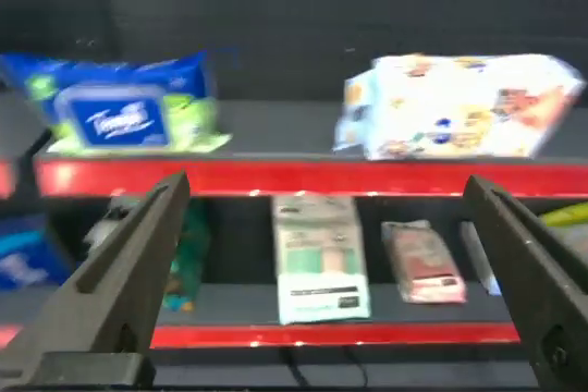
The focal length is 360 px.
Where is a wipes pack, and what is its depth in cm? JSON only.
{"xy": [120, 108], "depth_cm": 36.2}
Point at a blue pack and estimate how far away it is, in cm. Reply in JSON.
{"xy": [9, 256], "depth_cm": 72.9}
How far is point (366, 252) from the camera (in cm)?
81.0
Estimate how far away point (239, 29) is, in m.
0.60
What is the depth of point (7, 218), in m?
0.70
